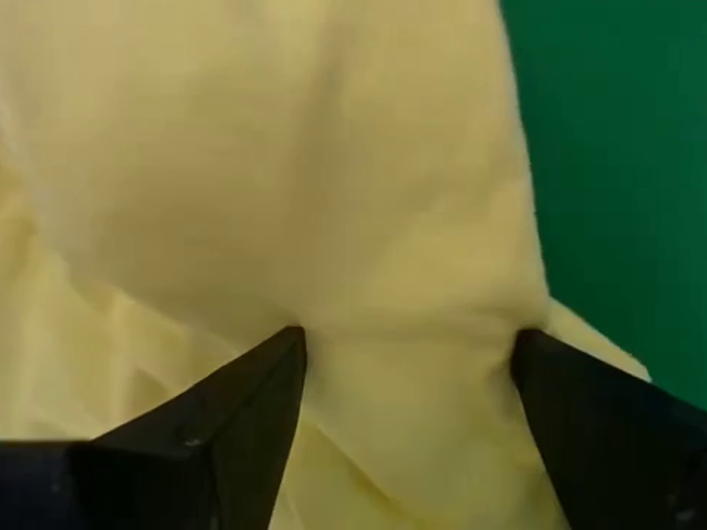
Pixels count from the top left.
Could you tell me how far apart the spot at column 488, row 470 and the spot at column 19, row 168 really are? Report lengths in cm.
About 14.4 cm
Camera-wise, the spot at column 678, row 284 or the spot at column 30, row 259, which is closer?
The spot at column 678, row 284
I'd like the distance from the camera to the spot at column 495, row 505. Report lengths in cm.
About 11.0 cm
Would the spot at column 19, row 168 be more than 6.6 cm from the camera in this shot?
Yes
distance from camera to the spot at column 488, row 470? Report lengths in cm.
About 11.0 cm
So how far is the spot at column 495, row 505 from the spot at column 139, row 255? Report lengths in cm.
About 10.6 cm
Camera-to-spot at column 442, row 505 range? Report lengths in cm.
About 11.2 cm
